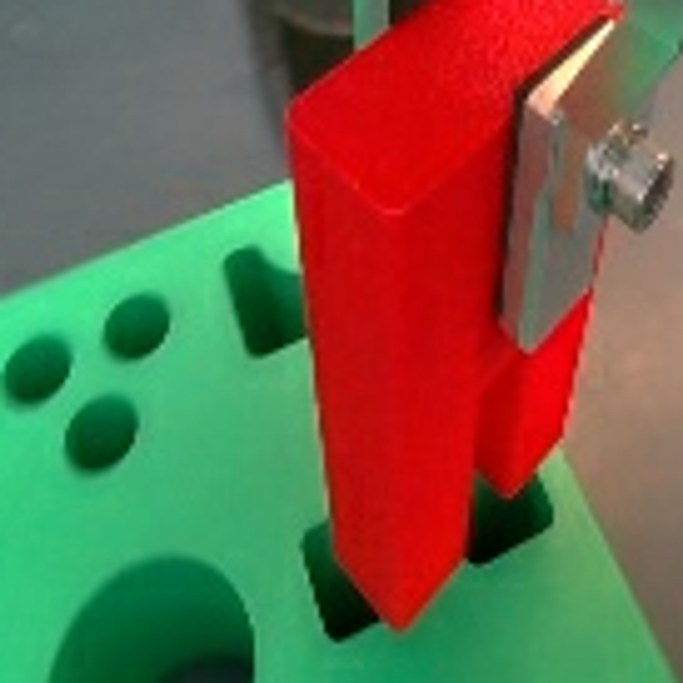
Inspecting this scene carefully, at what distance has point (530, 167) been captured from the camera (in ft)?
0.370

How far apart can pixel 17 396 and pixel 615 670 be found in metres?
0.192

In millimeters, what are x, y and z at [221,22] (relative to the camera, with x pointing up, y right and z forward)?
(126, -62, 428)

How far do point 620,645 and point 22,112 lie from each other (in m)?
0.346

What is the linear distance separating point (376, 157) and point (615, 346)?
0.209m

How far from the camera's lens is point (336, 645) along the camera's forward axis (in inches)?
7.71

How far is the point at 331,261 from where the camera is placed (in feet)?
0.403

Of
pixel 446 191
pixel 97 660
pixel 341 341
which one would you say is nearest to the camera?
pixel 446 191

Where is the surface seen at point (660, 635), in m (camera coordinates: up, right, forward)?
(-0.070, 0.101, 0.235)

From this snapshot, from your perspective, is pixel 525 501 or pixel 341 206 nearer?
pixel 341 206

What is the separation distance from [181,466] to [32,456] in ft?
0.148

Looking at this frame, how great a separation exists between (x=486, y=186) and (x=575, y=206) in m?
0.013

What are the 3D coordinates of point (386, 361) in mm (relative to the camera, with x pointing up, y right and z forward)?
(-2, 7, 123)

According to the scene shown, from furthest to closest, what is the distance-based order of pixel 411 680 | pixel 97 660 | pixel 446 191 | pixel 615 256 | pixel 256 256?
pixel 615 256, pixel 256 256, pixel 97 660, pixel 411 680, pixel 446 191

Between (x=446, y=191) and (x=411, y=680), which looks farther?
(x=411, y=680)

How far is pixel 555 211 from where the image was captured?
4.51 inches

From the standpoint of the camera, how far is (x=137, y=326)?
0.887 ft

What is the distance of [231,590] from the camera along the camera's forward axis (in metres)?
0.210

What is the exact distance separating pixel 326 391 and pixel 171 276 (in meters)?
0.135

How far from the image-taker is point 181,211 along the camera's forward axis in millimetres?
358

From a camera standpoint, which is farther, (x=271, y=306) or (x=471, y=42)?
(x=271, y=306)

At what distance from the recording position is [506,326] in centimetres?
13.4

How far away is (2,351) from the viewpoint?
0.851ft
